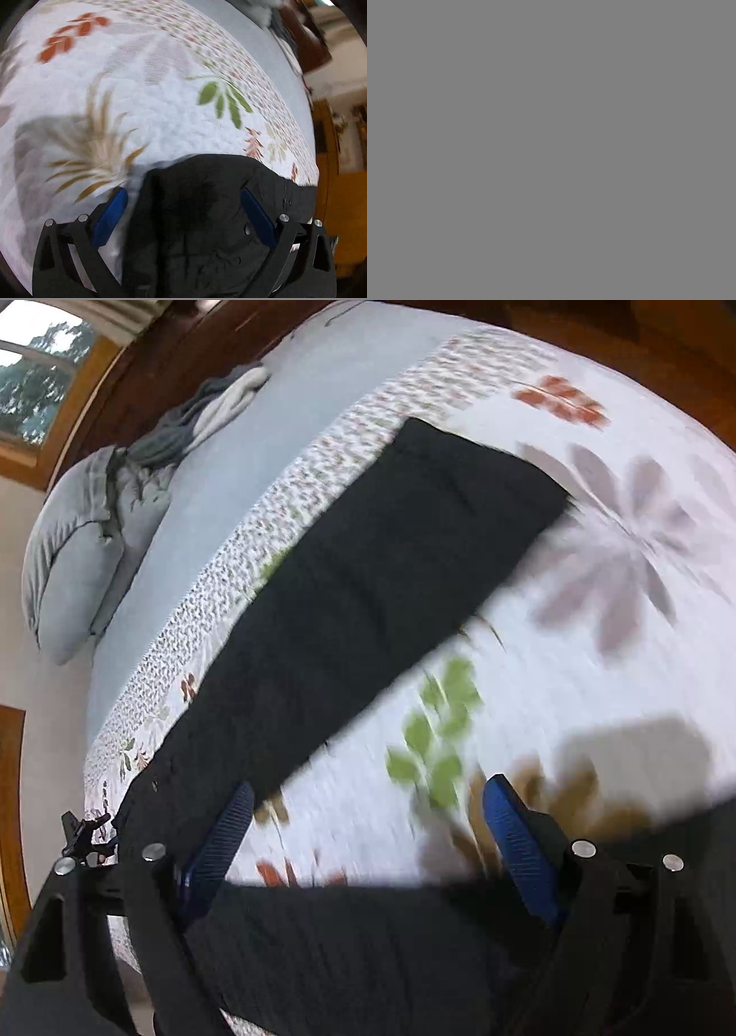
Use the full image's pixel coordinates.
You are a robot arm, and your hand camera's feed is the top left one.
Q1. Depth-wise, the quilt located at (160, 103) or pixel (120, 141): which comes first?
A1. pixel (120, 141)

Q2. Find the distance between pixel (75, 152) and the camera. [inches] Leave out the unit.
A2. 3

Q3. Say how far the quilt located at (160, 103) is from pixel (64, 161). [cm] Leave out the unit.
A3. 10

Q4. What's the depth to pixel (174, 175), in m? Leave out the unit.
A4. 0.13

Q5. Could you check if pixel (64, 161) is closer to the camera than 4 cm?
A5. no

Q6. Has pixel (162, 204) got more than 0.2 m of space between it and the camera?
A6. no

